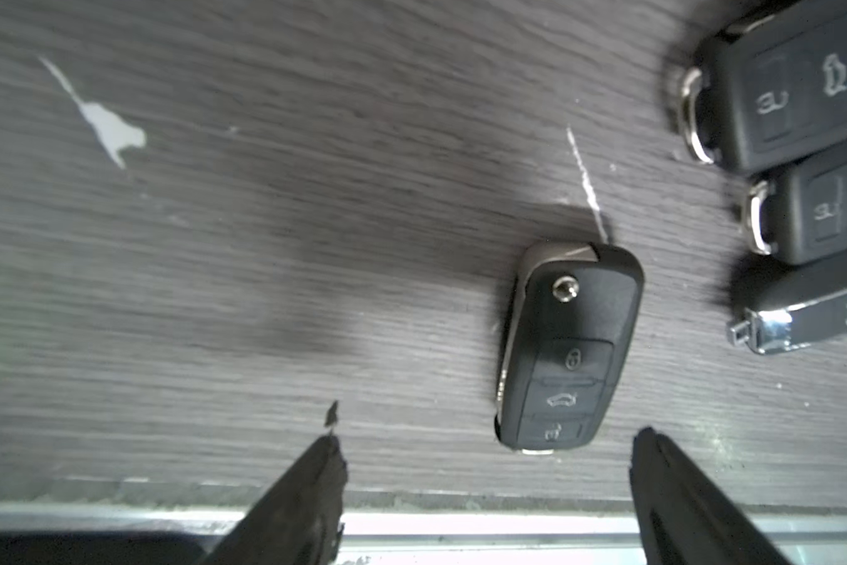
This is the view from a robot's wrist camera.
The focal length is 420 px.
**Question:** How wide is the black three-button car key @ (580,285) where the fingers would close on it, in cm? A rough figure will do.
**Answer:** 3 cm

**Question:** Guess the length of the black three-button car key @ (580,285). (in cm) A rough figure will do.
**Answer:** 6 cm

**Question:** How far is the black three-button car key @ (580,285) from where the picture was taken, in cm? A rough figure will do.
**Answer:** 10 cm

